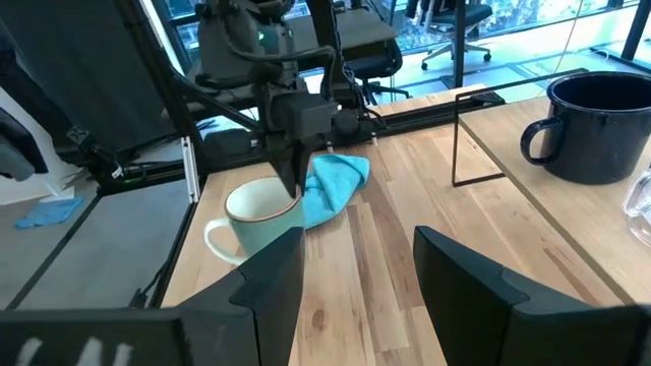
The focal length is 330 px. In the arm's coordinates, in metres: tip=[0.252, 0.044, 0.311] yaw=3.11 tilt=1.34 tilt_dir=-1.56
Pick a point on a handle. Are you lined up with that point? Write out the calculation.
Handle: at (550, 122)
Spot straight below the gripper: below the image
Error right in the image ≈ 0.204 m
Error up in the image ≈ 0.241 m
Image right, in the arm's axes = (cos(yaw), sin(yaw)) = (cos(3.11), sin(3.11)) = (-1.000, 0.032)
Image up, in the arm's axes = (-sin(yaw), cos(yaw)) = (-0.032, -1.000)
Move = error right · image right + error up · image up = 0.204 · (-1.000, 0.032) + 0.241 · (-0.032, -1.000) = (-0.212, -0.234) m
Target = tip + move = (0.252, 0.044) + (-0.212, -0.234) = (0.040, -0.190) m
Length of the move = √((-0.212)² + (-0.234)²) = 0.316 m
Lined up (within 0.02 m)? 0.316 ≥ 0.02, so no
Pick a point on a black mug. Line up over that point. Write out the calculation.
Black mug: at (595, 126)
Spot straight below the gripper: below the image
Error right in the image ≈ 0.230 m
Error up in the image ≈ 0.212 m
Image right, in the arm's axes = (cos(yaw), sin(yaw)) = (cos(3.11), sin(3.11)) = (-1.000, 0.032)
Image up, in the arm's axes = (-sin(yaw), cos(yaw)) = (-0.032, -1.000)
Move = error right · image right + error up · image up = 0.230 · (-1.000, 0.032) + 0.212 · (-0.032, -1.000) = (-0.237, -0.205) m
Target = tip + move = (0.252, 0.044) + (-0.237, -0.205) = (0.015, -0.161) m
Length of the move = √((-0.237)² + (-0.205)²) = 0.313 m
Lined up already (within 0.02 m)? 0.313 ≥ 0.02, so no
